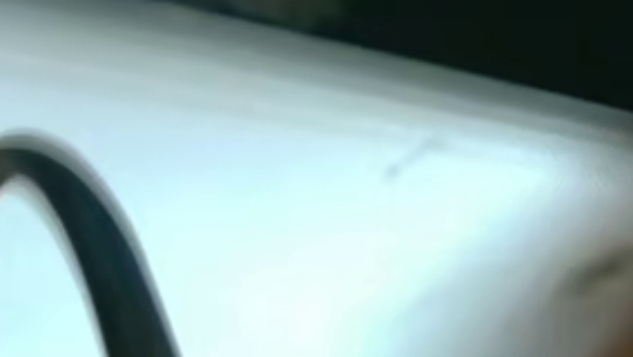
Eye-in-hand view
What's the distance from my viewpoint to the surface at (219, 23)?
about 613 millimeters
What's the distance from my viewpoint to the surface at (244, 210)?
about 670 millimeters
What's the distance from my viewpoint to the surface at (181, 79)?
about 572 millimeters
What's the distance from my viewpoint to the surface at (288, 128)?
about 649 millimeters
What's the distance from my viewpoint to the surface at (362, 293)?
about 817 millimeters
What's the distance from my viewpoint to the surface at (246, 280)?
about 717 millimeters
